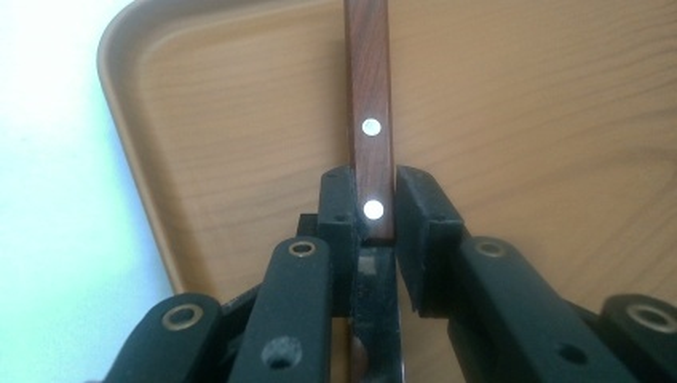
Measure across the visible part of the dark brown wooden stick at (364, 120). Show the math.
True span ≈ 1.2 cm
Edges: (350, 121), (389, 119)
Span in the image = √((389 - 350)² + (121 - 119)²) = 39 px
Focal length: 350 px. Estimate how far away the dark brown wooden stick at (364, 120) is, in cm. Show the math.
Distance = focal length · true span / span in the image = 350 · 1.2 / 39 = 10.8 cm
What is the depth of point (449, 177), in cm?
13.5
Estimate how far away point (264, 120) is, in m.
0.13
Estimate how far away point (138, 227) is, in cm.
10.9
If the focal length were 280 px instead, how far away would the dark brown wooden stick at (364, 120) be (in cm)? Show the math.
Distance = focal length · true span / span in the image = 280 · 1.2 / 39 = 8.6 cm
